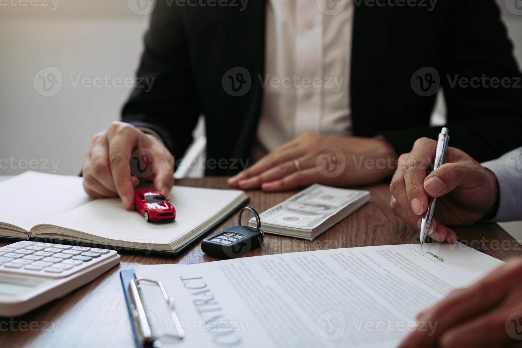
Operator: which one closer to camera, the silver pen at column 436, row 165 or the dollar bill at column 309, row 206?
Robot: the silver pen
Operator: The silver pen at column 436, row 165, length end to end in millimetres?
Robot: about 119mm
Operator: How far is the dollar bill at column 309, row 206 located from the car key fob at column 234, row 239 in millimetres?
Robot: about 146mm
